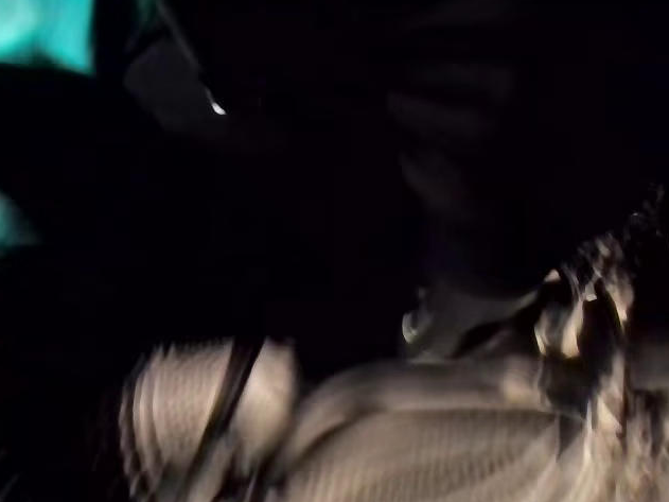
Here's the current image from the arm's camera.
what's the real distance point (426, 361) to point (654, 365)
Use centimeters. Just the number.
5.5
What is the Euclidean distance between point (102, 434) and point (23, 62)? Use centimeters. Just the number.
10.1
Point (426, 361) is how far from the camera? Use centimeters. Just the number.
7.7
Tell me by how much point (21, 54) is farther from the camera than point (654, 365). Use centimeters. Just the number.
2.0
